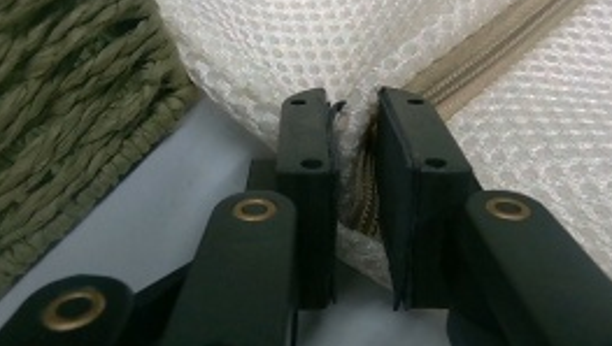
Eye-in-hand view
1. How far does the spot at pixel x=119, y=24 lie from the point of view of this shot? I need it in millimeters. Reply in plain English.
Relative to the camera, the spot at pixel x=119, y=24 sits at a depth of 86 mm.
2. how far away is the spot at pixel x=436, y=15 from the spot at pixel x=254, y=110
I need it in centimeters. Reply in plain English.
The vector from the spot at pixel x=254, y=110 to the spot at pixel x=436, y=15 has a length of 4.6 cm.
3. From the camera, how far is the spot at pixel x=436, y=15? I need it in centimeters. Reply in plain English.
The spot at pixel x=436, y=15 is at a depth of 10.9 cm.
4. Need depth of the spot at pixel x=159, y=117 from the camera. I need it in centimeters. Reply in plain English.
The distance from the camera to the spot at pixel x=159, y=117 is 10.9 cm.
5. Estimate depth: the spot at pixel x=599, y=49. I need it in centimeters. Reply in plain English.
In camera coordinates, the spot at pixel x=599, y=49 has a depth of 11.2 cm.
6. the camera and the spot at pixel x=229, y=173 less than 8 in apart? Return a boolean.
true
